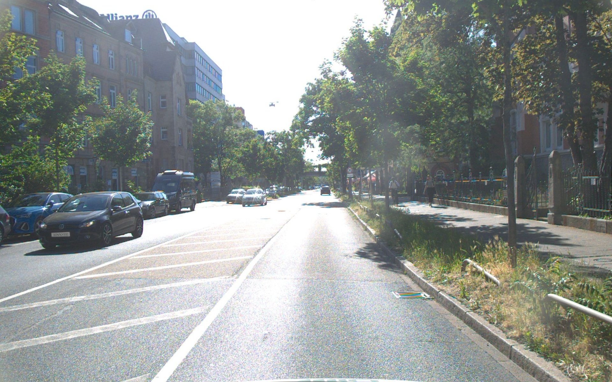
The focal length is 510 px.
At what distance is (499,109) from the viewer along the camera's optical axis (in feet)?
118

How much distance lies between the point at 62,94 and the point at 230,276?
56.0 feet

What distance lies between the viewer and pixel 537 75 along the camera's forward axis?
13.3m

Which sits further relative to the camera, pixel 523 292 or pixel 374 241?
pixel 374 241

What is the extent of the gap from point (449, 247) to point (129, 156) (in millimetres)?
25789

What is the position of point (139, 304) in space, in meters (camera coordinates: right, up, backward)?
(-2.28, -1.48, -6.85)

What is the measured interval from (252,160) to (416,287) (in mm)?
58376

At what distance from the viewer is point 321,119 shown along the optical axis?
51.0 meters

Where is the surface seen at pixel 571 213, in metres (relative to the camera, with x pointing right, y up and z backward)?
(6.96, -0.65, -13.73)

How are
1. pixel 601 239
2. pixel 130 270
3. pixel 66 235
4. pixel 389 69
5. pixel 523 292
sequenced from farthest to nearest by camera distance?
pixel 389 69
pixel 66 235
pixel 601 239
pixel 130 270
pixel 523 292

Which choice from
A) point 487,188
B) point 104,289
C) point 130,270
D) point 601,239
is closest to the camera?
point 104,289

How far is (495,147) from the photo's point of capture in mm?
34789

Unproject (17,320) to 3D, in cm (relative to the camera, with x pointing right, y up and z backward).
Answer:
(-344, -149, -604)

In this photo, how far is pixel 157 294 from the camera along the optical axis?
751 centimetres

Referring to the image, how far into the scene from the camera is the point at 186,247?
529 inches

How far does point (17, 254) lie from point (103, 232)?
84.6 inches

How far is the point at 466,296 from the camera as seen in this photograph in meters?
6.76

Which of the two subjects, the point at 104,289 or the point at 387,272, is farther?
the point at 387,272

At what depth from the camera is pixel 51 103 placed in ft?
76.6

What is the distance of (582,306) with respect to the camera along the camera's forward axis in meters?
4.38

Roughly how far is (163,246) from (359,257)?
548 cm

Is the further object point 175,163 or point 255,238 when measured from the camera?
point 175,163

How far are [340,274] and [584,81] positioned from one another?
8.01 m
